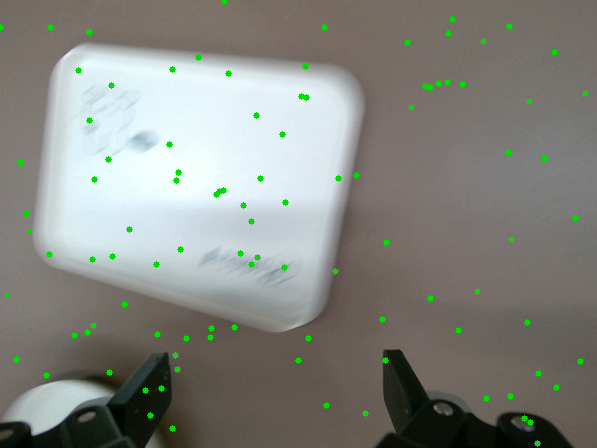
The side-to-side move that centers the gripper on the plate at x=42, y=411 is 10 inches to the left.
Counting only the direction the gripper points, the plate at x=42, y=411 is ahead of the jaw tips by 7 inches.
